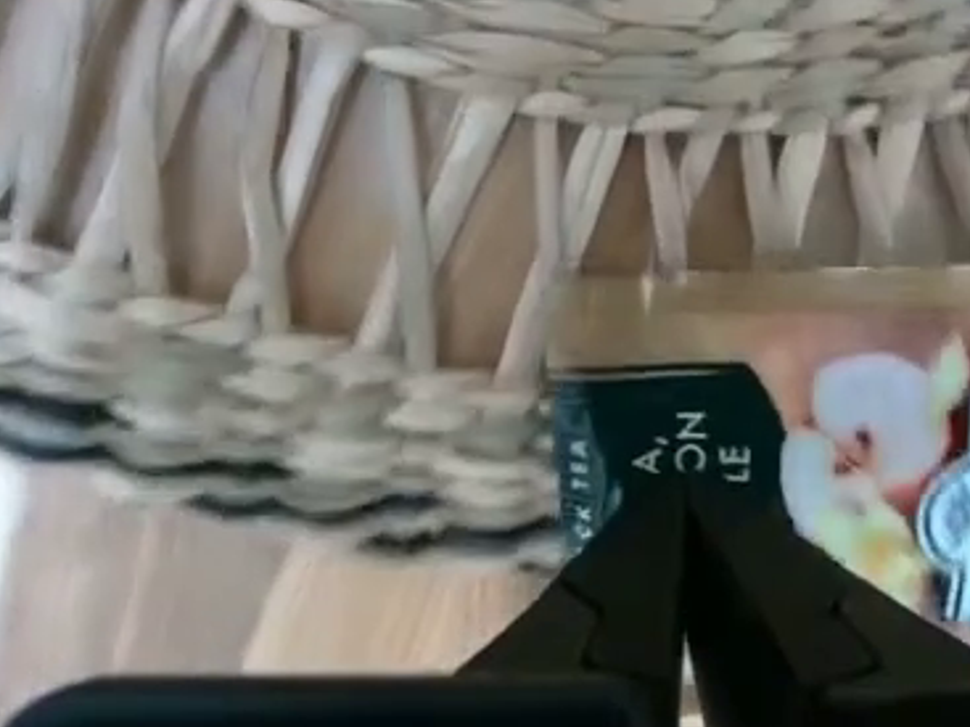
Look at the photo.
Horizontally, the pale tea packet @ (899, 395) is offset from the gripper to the right.
